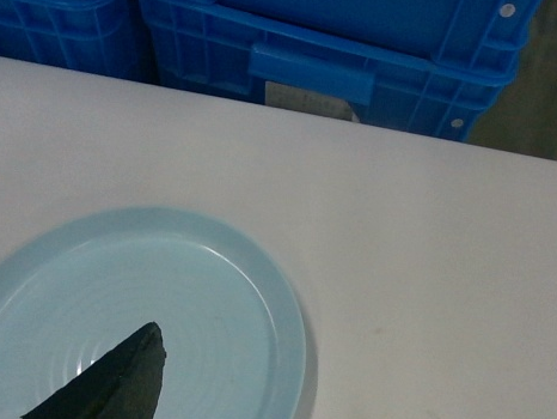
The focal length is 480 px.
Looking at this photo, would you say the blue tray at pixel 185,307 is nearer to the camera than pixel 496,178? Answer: Yes
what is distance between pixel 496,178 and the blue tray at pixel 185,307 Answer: Around 263 mm
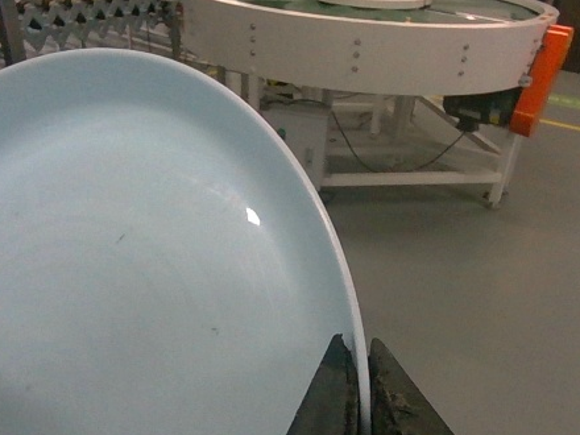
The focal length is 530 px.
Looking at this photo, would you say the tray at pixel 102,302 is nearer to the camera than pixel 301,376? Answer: No
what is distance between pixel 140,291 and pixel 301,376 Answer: Around 46 mm
